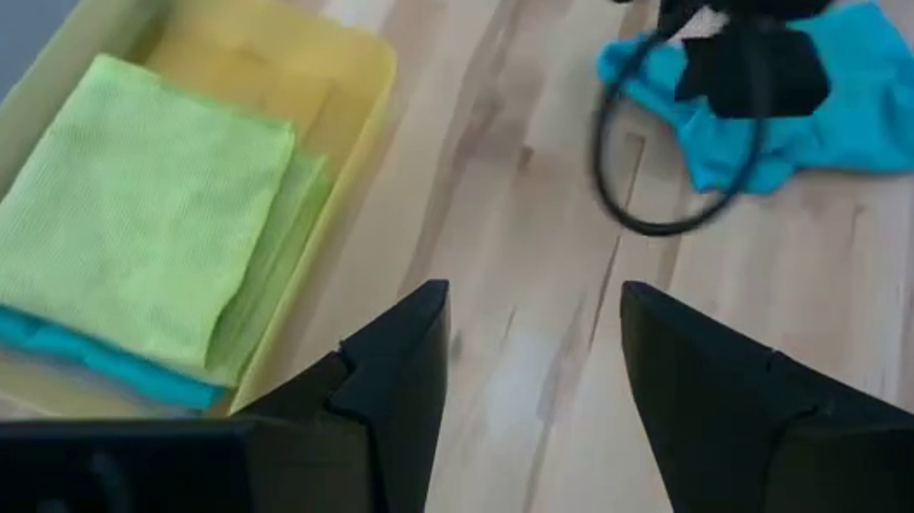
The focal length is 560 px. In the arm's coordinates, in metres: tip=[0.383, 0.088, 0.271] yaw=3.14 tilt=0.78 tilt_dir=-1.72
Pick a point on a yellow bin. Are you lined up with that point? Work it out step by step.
Yellow bin: at (228, 42)
Spot straight below the gripper: (442, 410)
Error right in the picture ≈ -0.161 m
Error up in the picture ≈ 0.244 m
Picture right, in the arm's axes = (cos(yaw), sin(yaw)) = (cos(3.14), sin(3.14)) = (-1.000, 0.002)
Picture up, in the arm's axes = (-sin(yaw), cos(yaw)) = (-0.002, -1.000)
Move = error right × picture right + error up × picture up = -0.161 × (-1.000, 0.002) + 0.244 × (-0.002, -1.000) = (0.161, -0.244) m
Target = tip + move = (0.383, 0.088) + (0.161, -0.244) = (0.544, -0.156) m
Distance to move = √(0.161² + (-0.244)²) = 0.292 m
Lined up (within 0.02 m)? 0.292 ≥ 0.02, so no
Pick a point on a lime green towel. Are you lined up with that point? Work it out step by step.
Lime green towel: at (111, 246)
Spot straight below the gripper: (442, 410)
Error right in the picture ≈ -0.184 m
Error up in the picture ≈ 0.077 m
Picture right, in the arm's axes = (cos(yaw), sin(yaw)) = (cos(3.14), sin(3.14)) = (-1.000, 0.002)
Picture up, in the arm's axes = (-sin(yaw), cos(yaw)) = (-0.002, -1.000)
Move = error right × picture right + error up × picture up = -0.184 × (-1.000, 0.002) + 0.077 × (-0.002, -1.000) = (0.184, -0.077) m
Target = tip + move = (0.383, 0.088) + (0.184, -0.077) = (0.567, 0.011) m
Distance to move = √(0.184² + (-0.077)²) = 0.199 m
Lined up (within 0.02 m)? 0.199 ≥ 0.02, so no
